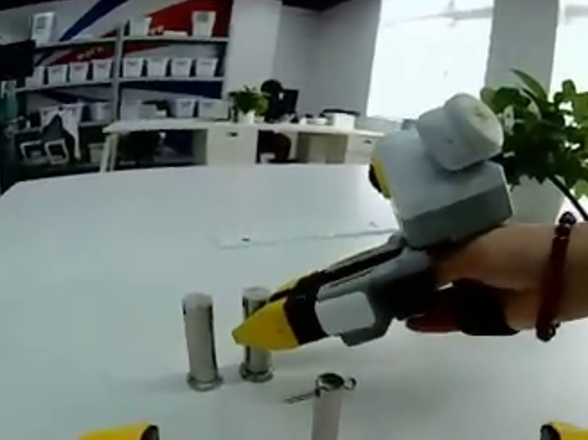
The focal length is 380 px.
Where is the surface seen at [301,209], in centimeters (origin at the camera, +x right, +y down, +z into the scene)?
(1.3, -2.0, 68.7)

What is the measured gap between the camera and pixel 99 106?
4597mm

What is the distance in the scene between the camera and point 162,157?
3971 mm

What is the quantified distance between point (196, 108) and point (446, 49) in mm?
3325

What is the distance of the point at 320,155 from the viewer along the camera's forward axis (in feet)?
12.335

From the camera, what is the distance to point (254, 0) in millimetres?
5127

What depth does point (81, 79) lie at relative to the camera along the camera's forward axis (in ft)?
14.435

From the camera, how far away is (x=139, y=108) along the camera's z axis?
4.779m

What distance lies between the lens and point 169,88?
490.6 centimetres

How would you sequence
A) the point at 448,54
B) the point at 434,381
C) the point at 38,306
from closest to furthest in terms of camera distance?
the point at 434,381 → the point at 38,306 → the point at 448,54

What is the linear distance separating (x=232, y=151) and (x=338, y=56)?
3057 millimetres

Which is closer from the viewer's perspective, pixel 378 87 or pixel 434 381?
pixel 434 381

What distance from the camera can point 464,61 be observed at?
308.1cm

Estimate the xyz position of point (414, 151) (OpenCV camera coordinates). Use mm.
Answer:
(63, -37, 192)

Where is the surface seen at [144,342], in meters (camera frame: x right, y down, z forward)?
(-0.124, 0.095, 0.282)

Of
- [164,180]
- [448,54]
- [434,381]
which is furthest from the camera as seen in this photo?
[448,54]

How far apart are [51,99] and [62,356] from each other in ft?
17.890

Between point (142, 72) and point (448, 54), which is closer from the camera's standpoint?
point (448, 54)

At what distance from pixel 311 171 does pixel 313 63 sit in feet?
17.677

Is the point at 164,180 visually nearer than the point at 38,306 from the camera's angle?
No

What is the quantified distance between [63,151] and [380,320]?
4.680 metres

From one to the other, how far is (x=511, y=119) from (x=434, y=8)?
3.483 metres

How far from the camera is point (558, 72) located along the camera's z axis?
213.6cm
